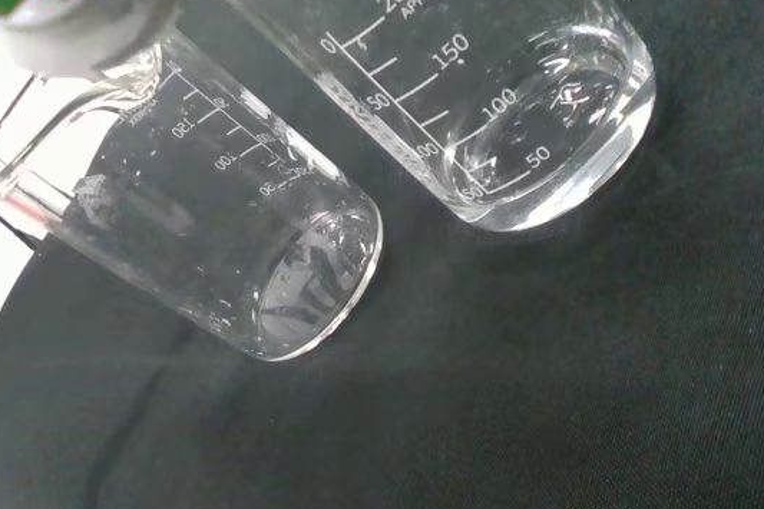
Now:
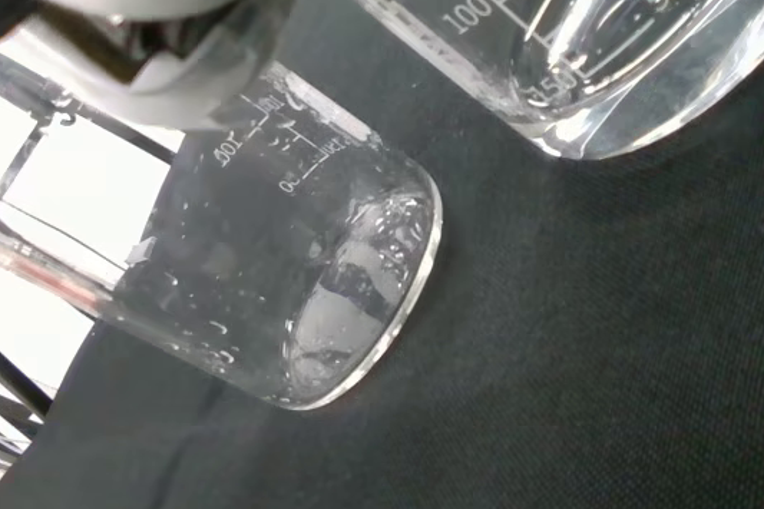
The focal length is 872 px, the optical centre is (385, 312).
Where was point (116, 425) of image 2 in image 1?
[85, 345]
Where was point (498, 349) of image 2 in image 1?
[417, 343]
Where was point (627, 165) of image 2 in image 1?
[508, 239]
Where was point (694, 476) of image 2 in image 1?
[519, 435]
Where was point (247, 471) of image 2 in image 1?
[223, 399]
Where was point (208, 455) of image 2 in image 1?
[185, 382]
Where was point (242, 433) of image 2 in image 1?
[217, 370]
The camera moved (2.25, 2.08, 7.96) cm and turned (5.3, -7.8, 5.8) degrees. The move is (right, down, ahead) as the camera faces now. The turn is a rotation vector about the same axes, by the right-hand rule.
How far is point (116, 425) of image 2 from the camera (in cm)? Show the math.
Match in image 1: (85, 345)
Lens distortion: small
With the camera's turn undone = (85, 345) rotated by (-5.3, 7.8, -5.8) degrees = (219, 447)
Parallax in x = 219 − 116 = 103 px
Pixels from centre = 219 − 385 = -166 px
Depth = (focal length × move right − pixels from centre × move ahead) ÷ parallax = (872 × 2.25 − (-166) × 7.96) ÷ 103 = (1962 − (-1321.36)) ÷ 103 = 3283.36 ÷ 103 = 31.9 cm
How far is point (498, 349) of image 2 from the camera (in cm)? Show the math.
Match in image 1: (417, 343)
Lens distortion: small
With the camera's turn undone = (417, 343) rotated by (-5.3, 7.8, -5.8) degrees = (545, 416)
Parallax in y = 416 − 349 = 67 px
Pixels from centre = 416 − 312 = 104 px
Depth = (focal length × move down − pixels from centre × move ahead) ÷ parallax = (872 × 2.08 − 104 × 7.96) ÷ 67 = (1813.76 − 827.84) ÷ 67 = 985.92 ÷ 67 = 14.7 cm
